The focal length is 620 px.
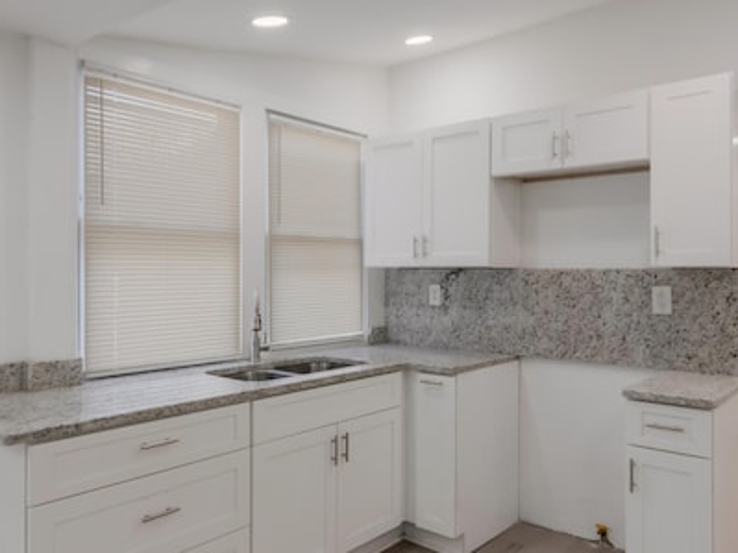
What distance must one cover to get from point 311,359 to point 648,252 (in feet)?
5.84

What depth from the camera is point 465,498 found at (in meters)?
2.96

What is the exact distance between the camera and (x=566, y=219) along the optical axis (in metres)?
3.23

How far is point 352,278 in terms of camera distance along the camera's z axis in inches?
151

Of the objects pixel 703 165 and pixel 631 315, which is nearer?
pixel 703 165

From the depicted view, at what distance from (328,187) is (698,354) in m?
2.13

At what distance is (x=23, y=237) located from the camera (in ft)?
7.86

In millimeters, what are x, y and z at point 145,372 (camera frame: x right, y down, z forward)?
(-984, 426, 2769)

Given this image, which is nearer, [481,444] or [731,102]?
[731,102]

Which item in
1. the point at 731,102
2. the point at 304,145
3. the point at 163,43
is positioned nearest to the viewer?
the point at 731,102

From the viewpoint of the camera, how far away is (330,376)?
269cm

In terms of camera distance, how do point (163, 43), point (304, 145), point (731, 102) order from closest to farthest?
point (731, 102)
point (163, 43)
point (304, 145)

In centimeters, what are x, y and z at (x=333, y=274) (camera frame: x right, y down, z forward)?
(-21, -1, 371)

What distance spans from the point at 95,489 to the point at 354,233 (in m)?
2.22

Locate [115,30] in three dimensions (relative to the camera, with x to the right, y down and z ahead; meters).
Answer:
(-1.06, -1.03, 2.65)

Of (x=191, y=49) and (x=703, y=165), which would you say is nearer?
(x=703, y=165)

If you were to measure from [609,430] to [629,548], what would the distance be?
2.51 ft

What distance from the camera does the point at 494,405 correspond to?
10.5ft

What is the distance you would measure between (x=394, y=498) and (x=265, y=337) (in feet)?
3.46

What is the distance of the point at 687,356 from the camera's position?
280 cm

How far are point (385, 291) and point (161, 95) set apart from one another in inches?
71.2

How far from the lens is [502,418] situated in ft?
10.7

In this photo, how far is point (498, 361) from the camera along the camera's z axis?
321cm
